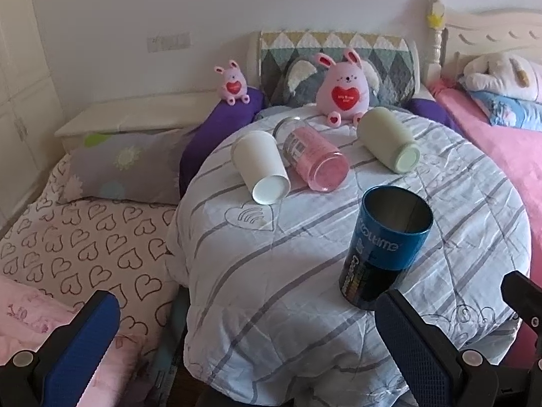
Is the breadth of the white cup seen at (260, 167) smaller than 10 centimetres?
yes

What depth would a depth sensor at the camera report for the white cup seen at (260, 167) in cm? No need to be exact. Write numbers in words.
forty-one centimetres

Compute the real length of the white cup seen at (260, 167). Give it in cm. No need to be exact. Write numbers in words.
eleven centimetres

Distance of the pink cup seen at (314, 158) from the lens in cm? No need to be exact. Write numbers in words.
forty-one centimetres

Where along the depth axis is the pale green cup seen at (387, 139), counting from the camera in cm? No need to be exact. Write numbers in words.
forty-five centimetres

